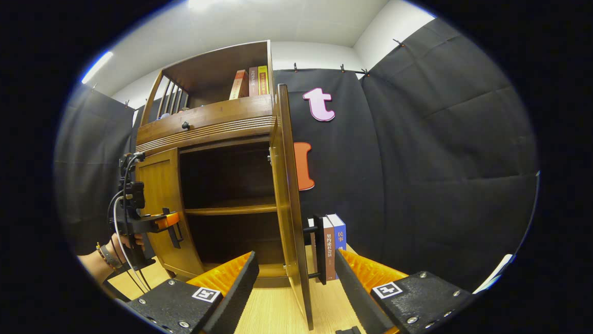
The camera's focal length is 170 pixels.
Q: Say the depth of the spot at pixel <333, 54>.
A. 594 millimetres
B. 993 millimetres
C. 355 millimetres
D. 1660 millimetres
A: B
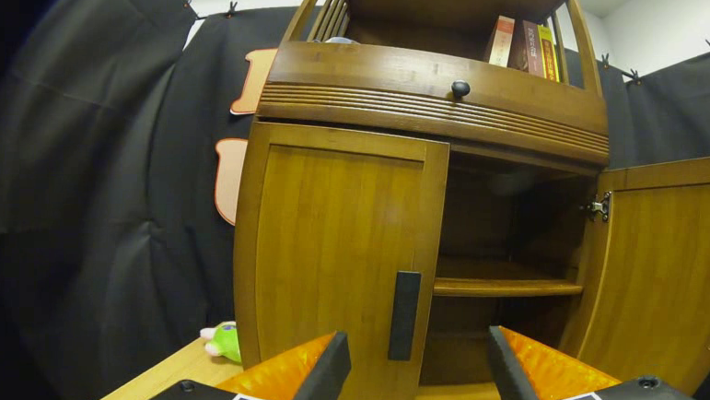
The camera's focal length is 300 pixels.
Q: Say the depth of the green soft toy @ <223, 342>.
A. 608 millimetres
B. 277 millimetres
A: A
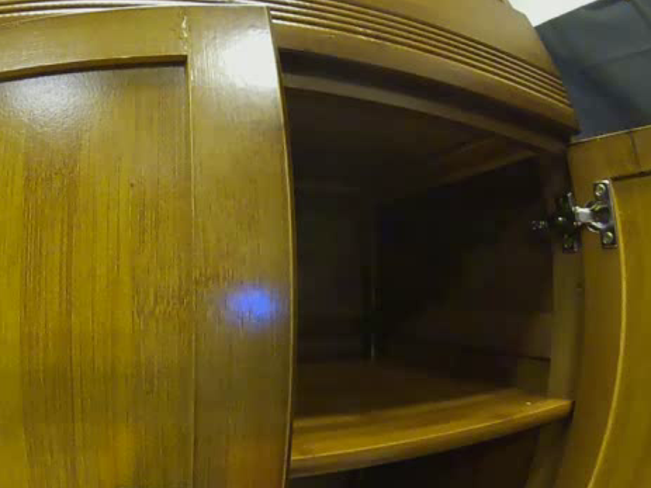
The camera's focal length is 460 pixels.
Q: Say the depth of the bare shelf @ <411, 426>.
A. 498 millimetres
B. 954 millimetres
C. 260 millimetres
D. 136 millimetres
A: C
